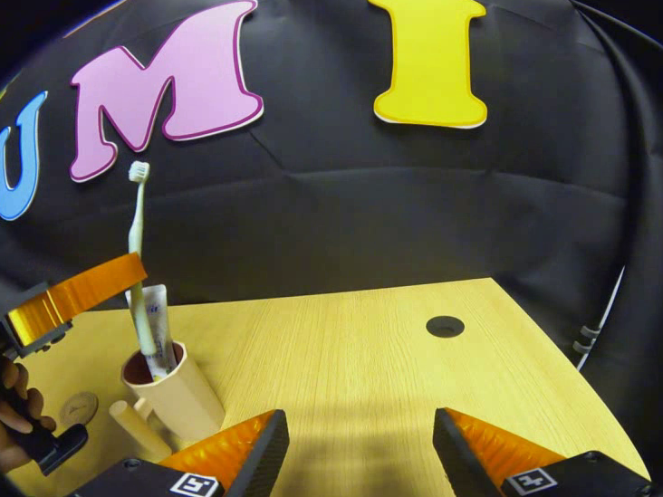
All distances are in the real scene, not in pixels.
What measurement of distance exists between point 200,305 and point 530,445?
1.975ft

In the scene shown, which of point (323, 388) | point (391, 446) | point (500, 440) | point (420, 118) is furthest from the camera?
point (420, 118)

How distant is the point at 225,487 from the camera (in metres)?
0.060

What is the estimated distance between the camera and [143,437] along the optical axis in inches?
6.75

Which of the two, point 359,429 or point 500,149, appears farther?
point 500,149

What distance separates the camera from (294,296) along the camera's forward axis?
0.542 m

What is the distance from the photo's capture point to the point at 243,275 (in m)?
0.513

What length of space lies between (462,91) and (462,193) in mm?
183

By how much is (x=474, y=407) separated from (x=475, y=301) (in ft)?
0.802

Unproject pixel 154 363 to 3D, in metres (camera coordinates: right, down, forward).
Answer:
(-0.185, 0.124, 0.236)

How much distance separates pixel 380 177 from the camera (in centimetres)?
41.6

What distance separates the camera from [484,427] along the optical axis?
3.63 inches

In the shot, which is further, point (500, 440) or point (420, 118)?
point (420, 118)

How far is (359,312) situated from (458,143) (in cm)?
34.2

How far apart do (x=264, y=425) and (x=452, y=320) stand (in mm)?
365

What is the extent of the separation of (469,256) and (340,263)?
231 mm

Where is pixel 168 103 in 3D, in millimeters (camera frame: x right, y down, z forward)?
(-245, -255, 337)

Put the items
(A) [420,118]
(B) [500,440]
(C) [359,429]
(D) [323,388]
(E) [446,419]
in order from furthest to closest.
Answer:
(A) [420,118]
(D) [323,388]
(C) [359,429]
(E) [446,419]
(B) [500,440]

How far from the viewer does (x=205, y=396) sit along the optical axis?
9.74 inches

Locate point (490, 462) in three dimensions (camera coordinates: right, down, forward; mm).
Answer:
(56, 85, 66)

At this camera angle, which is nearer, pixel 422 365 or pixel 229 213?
pixel 422 365

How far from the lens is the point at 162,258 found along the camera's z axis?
48.3cm

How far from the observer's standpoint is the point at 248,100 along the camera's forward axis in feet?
1.152
